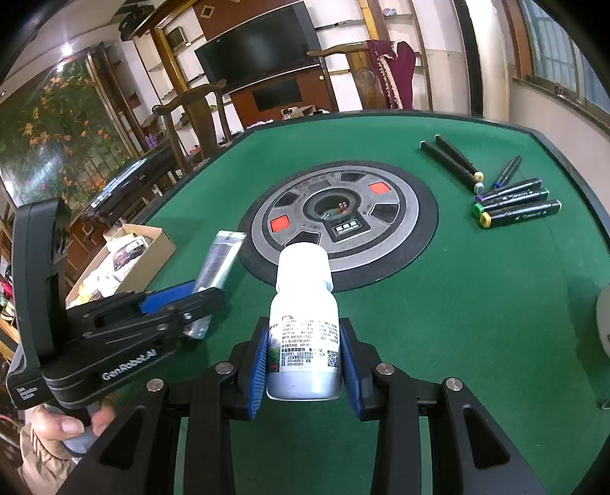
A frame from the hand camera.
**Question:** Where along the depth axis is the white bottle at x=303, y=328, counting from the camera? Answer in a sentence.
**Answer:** It's roughly 9.6 cm from the lens.

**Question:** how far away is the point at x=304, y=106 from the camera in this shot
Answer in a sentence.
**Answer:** The point at x=304, y=106 sits about 192.7 cm away.

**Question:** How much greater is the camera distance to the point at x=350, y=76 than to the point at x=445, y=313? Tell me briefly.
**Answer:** Close to 143.3 cm.

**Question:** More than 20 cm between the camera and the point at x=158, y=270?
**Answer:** yes

